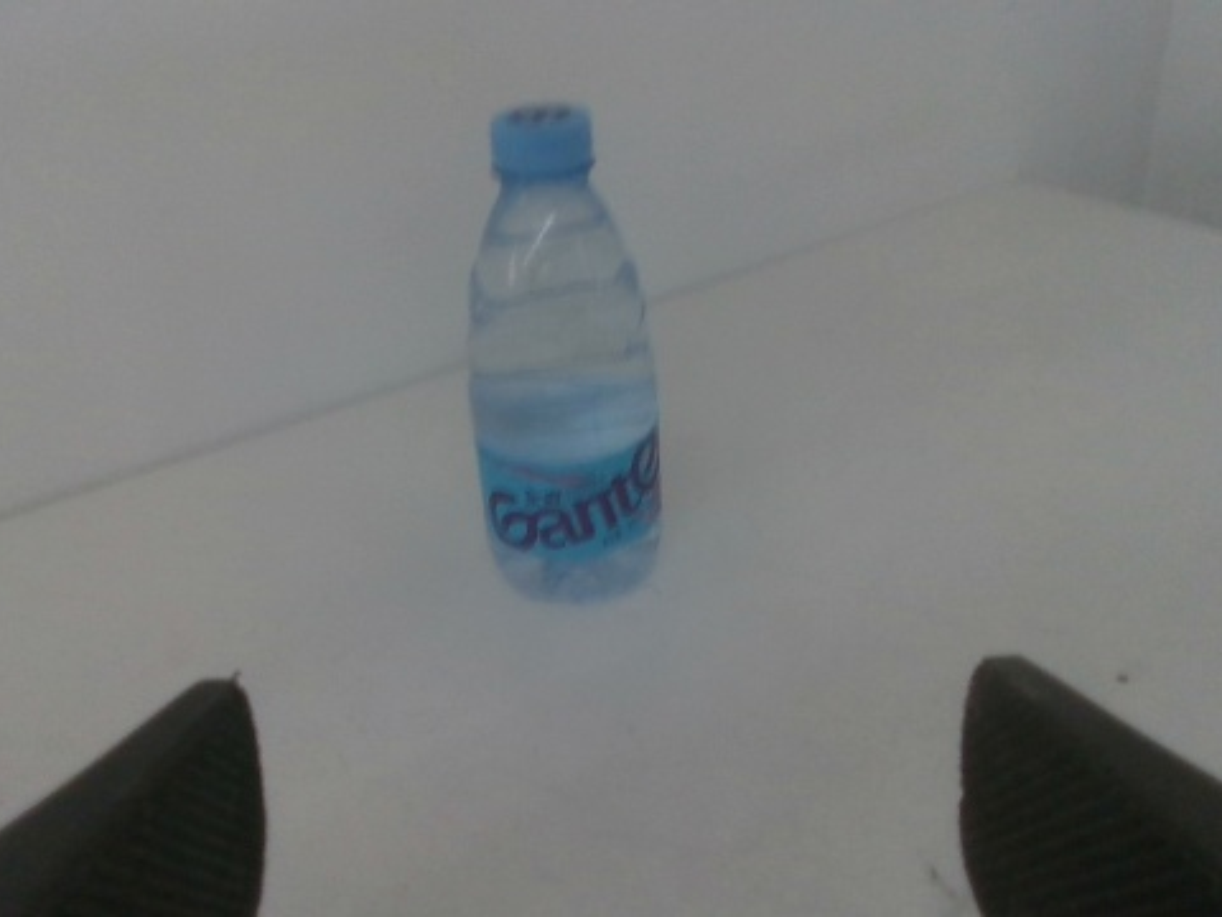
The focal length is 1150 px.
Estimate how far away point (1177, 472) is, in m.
0.47
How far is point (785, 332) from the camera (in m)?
0.62
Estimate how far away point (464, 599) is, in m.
0.43
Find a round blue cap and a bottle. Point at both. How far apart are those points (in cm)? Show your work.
Round blue cap: pixel (538, 131), depth ≈ 33.5 cm
Bottle: pixel (561, 365), depth ≈ 36.2 cm
Difference in the image plane ≈ 6.6 cm
Depth difference = 36.2 - 33.5 = 2.7 cm
Distance = √(difference in the image plane² + depth difference²) = √(6.6² + 2.7²) = 7.1 cm
